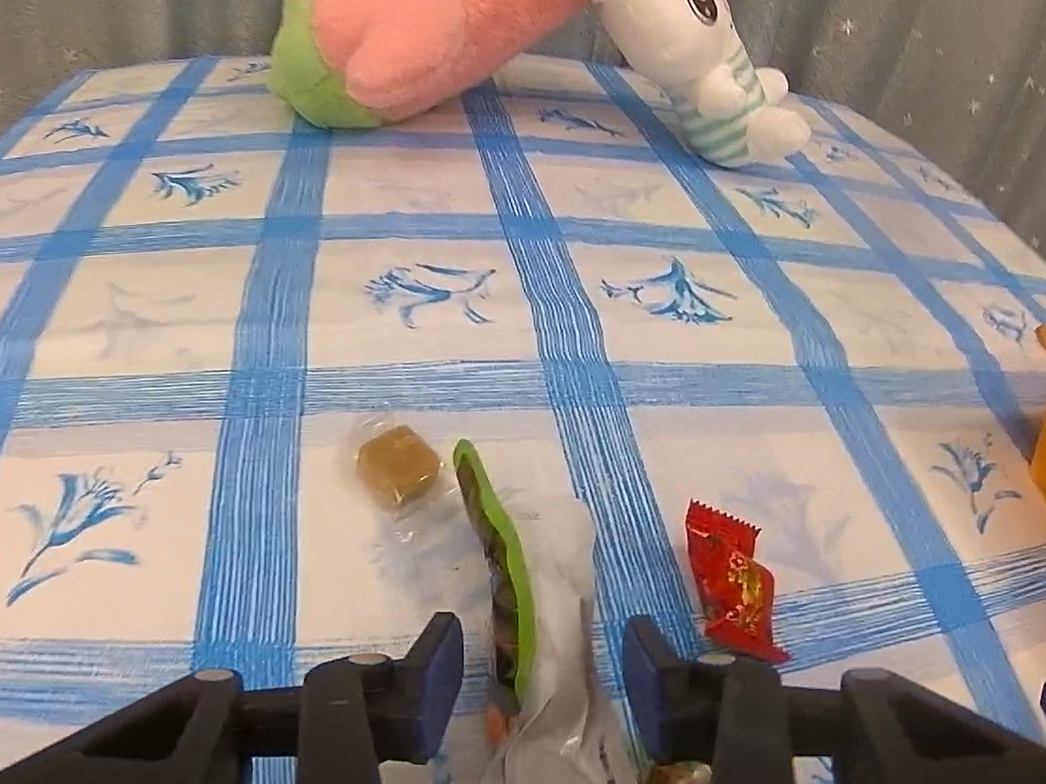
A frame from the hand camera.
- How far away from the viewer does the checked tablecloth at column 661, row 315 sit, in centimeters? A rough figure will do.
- About 30 cm
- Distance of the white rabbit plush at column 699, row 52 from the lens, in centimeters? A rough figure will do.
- About 35 cm
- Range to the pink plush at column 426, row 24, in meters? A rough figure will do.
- About 0.31 m
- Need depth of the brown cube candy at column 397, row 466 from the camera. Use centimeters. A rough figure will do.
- About 21 cm
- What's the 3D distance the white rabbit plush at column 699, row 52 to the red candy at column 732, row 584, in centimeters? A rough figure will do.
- About 31 cm
